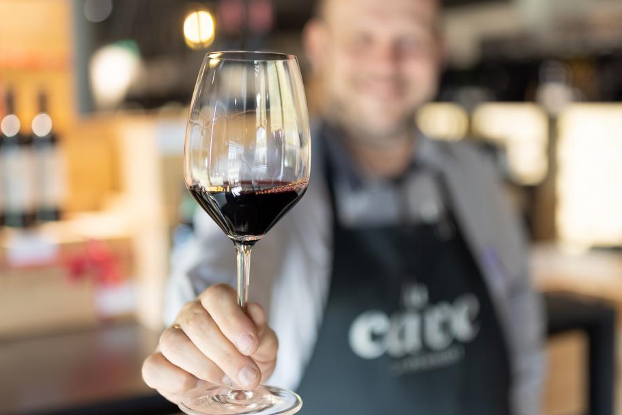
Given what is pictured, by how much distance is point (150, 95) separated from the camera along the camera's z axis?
7.04 metres

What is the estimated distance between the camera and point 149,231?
7.32 ft

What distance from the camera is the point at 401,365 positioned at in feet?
4.82

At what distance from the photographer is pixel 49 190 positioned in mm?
2160

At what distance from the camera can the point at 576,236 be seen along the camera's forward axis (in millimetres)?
6523

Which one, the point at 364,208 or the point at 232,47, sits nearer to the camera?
the point at 364,208

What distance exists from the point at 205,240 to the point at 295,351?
13.4 inches

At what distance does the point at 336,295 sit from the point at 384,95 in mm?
419

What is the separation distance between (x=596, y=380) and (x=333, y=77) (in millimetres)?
1305

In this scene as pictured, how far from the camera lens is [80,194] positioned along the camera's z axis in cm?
246

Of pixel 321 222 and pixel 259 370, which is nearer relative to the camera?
pixel 259 370

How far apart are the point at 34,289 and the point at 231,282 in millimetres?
1220

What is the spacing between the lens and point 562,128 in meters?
6.30

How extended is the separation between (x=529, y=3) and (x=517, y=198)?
283 cm

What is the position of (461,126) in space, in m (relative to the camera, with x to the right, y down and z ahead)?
(1.38, -0.74, 7.37)

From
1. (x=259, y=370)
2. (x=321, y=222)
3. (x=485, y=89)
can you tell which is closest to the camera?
(x=259, y=370)

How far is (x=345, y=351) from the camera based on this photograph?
1.44 metres

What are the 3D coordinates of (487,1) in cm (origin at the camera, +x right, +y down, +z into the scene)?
(220, -258, 1006)

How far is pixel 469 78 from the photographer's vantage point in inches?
283

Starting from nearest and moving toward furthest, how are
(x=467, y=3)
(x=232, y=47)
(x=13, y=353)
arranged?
(x=13, y=353) < (x=232, y=47) < (x=467, y=3)

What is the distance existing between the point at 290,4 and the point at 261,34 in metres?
6.17

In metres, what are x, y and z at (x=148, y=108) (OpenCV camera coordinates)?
(-1.24, -0.75, 6.03)

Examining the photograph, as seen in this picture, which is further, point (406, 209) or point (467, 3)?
point (467, 3)
